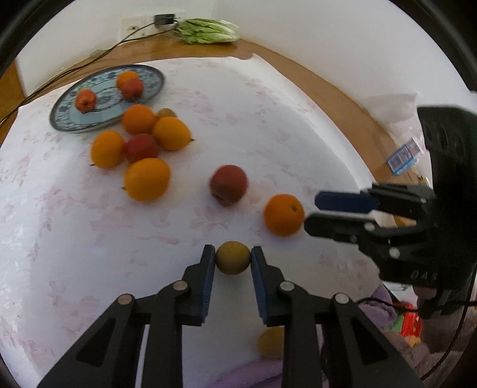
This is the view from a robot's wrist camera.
Tell me the distance between the camera and the red apple.
1. 11 in
2. 21 in
3. 3 in
4. 5 in
-> 4
Would the red apple make it through a 3 in-wide passage?
1. No
2. Yes
-> 2
hey which is further back, the small yellow-brown fruit or the blue-patterned plate
1. the small yellow-brown fruit
2. the blue-patterned plate
-> 2
